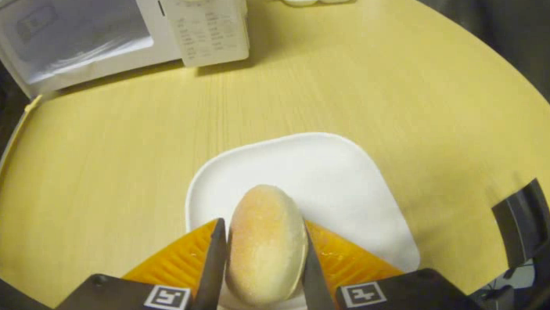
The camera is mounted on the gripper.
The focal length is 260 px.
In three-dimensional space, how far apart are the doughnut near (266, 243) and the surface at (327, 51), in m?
0.300 m
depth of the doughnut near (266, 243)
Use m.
0.118 m
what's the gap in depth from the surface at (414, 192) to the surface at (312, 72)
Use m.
0.100 m
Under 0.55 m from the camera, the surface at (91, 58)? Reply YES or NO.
YES
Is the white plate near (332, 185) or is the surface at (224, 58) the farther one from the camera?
the surface at (224, 58)
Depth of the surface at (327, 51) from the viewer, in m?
0.317 m
